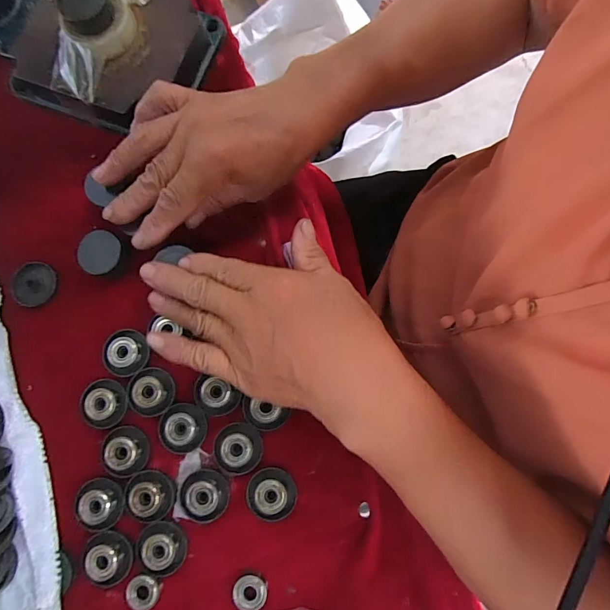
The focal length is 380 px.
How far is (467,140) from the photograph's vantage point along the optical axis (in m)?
1.09

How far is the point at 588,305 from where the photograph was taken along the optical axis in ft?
0.59

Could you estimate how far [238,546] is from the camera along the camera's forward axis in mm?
249

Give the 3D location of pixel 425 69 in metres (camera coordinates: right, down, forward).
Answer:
(0.088, -0.172, 0.278)

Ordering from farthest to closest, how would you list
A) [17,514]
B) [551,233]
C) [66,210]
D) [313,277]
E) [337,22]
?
[337,22]
[66,210]
[17,514]
[313,277]
[551,233]

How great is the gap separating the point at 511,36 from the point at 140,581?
18.49 inches

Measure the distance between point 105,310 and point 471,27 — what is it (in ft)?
1.10

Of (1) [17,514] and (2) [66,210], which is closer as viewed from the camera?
(1) [17,514]

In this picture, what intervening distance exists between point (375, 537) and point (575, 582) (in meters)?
0.12

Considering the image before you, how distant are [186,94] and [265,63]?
53.2 centimetres

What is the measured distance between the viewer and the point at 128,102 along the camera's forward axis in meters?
0.28

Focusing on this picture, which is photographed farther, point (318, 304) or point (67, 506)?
point (67, 506)

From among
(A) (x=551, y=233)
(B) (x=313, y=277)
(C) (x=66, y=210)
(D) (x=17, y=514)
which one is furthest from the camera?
(C) (x=66, y=210)

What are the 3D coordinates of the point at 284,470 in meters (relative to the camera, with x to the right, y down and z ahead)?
(-0.013, 0.111, 0.252)

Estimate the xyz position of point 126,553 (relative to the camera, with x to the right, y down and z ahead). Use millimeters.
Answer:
(-118, 166, 254)

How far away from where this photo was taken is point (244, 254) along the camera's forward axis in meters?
0.29

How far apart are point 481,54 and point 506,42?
21 millimetres

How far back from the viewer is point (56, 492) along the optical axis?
26.5 centimetres

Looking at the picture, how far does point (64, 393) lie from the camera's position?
27.8cm

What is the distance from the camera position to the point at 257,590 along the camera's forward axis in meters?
0.24

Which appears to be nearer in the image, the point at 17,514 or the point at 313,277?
the point at 313,277

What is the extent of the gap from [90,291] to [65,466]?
0.12 m

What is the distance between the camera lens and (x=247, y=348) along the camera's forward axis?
0.22 m
